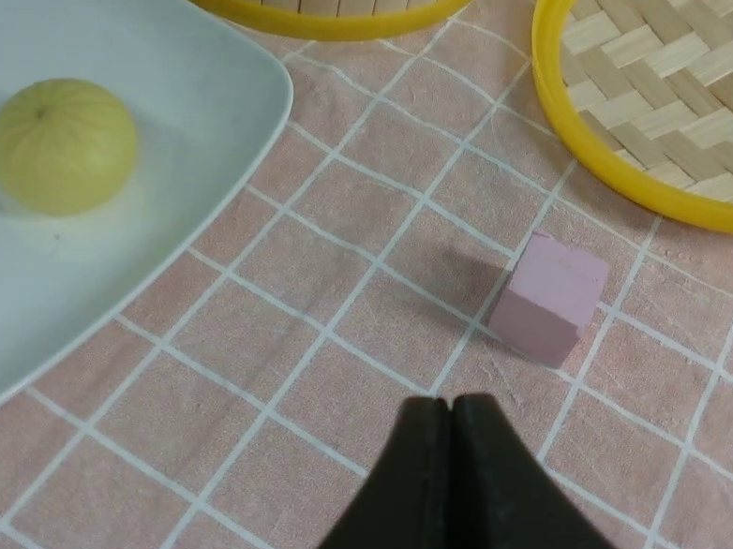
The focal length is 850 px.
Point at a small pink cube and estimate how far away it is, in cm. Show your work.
Position in the image: (541, 317)
Edge pixels: (523, 354), (575, 249)
Size in pixels = sqrt((575 - 523)^2 + (354 - 249)^2) = 117 px
Physical size ≈ 4.8 cm
Depth = focal length * physical size / size in pixels = 850 * 4.8 / 117 = 34.9 cm
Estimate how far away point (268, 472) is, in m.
0.302
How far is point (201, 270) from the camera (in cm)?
34.4
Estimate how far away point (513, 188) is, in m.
0.396
